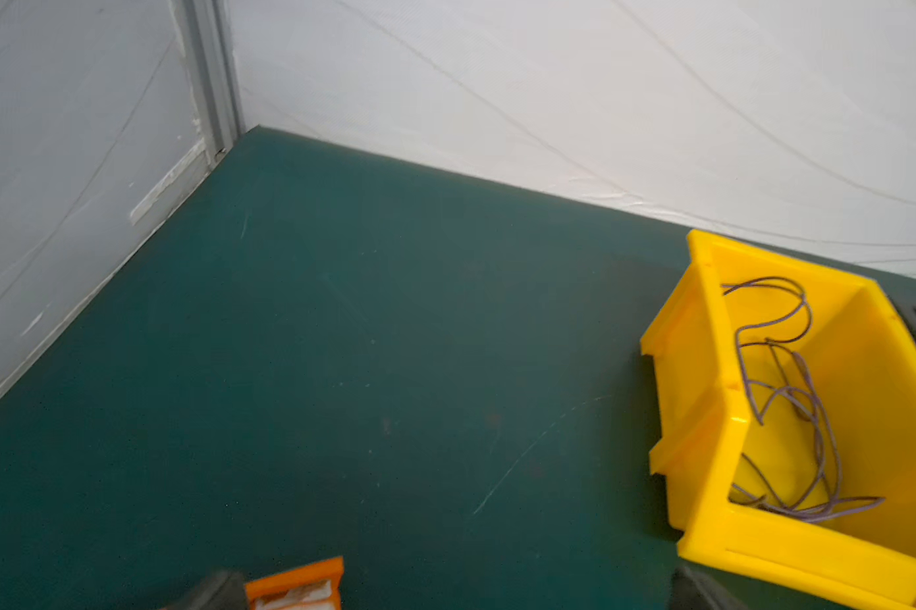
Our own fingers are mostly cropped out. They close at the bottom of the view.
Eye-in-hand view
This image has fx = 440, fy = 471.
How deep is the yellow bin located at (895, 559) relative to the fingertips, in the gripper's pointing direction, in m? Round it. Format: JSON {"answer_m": 0.07}
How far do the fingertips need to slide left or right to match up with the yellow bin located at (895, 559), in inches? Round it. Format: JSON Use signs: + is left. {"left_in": -8}
